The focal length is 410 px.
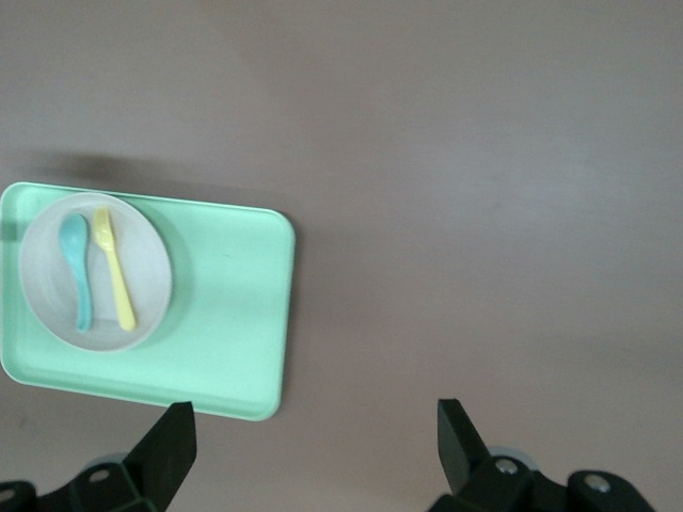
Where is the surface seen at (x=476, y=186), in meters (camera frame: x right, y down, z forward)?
(0.150, -0.081, 0.467)

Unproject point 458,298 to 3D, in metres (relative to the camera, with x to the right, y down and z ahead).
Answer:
(0.134, 0.048, 0.486)

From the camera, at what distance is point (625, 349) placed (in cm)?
47.3

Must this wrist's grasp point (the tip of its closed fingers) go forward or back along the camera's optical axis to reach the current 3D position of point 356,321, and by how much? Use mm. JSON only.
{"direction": "forward", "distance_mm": 338}

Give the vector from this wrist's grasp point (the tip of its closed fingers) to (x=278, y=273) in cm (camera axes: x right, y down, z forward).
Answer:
(-6.9, -4.0, 33.6)

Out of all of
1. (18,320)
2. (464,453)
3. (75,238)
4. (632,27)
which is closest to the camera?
(464,453)

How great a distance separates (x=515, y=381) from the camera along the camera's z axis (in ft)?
1.61

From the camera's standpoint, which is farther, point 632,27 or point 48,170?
point 48,170

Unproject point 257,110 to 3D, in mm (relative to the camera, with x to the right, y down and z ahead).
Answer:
(-101, -172, 481)

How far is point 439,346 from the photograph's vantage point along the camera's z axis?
49.6 cm

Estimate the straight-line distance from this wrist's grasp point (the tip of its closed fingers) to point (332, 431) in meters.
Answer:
0.40

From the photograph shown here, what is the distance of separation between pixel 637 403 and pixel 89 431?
70.4 cm

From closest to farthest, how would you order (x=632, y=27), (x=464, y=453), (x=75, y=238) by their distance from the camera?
(x=464, y=453)
(x=632, y=27)
(x=75, y=238)

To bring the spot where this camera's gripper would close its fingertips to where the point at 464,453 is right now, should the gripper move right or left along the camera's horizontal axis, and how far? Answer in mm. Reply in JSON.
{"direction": "right", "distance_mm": 44}

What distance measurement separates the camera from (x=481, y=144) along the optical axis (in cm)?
46.0

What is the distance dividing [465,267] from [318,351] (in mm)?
205

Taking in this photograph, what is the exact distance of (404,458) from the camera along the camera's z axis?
0.52 m

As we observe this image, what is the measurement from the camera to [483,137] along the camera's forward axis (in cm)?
45.9

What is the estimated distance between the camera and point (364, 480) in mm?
530

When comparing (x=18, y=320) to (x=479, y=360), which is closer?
(x=479, y=360)

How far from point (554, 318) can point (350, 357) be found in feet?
0.80

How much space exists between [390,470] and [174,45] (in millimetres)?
584

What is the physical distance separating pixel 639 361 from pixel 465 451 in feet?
1.57

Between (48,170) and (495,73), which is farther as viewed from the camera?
(48,170)

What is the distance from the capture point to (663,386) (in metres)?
0.47

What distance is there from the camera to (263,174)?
1.607 ft

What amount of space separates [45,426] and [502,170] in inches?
27.13
